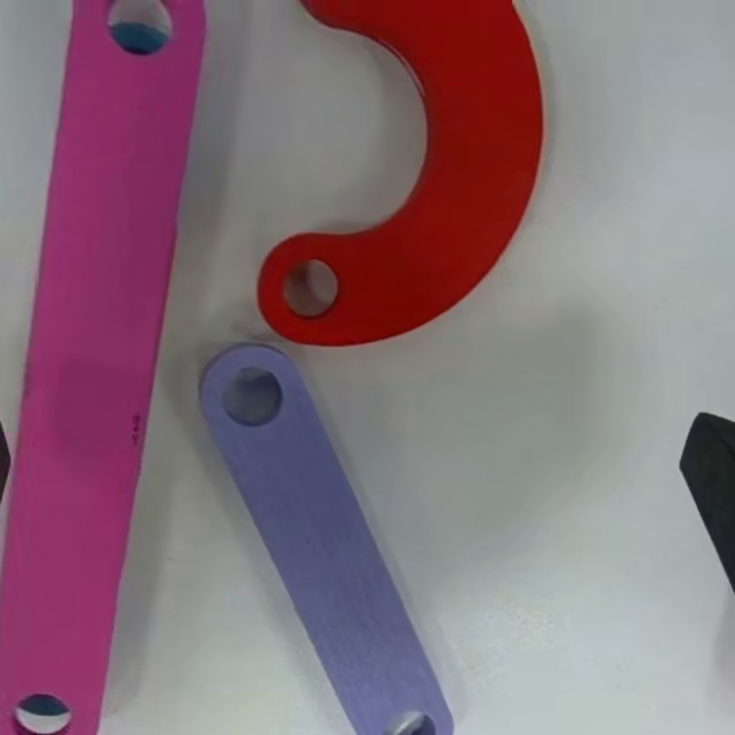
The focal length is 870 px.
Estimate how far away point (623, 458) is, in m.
0.164
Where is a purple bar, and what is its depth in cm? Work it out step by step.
Position in the image: (323, 554)
Edge pixels: (281, 579), (372, 537)
Span in pixels = √((372 - 281)² + (579 - 537)²) = 100 px
True span ≈ 1.8 cm
Distance from the camera = focal length · true span / span in pixels = 870 · 1.8 / 100 = 15.7 cm
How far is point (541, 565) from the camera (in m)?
0.167
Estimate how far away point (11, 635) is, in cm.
14.5
